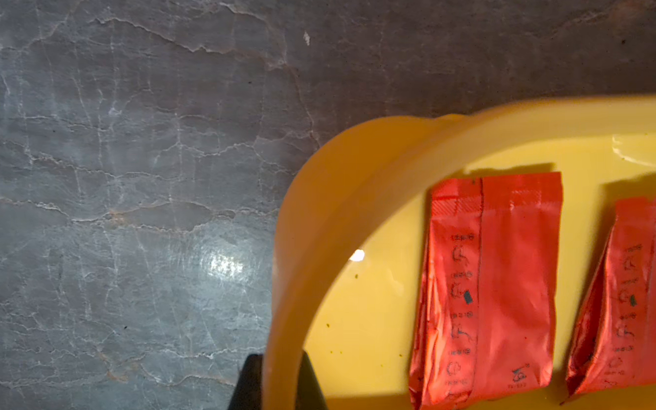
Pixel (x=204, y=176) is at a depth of 17.1 cm.
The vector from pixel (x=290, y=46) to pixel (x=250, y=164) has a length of 5.9 cm.
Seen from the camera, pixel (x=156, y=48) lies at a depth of 15.2 cm.
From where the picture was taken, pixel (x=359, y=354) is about 14.9 cm away.
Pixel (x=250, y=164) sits 17.1 cm from the camera.
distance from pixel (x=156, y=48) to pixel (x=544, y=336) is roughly 21.4 cm
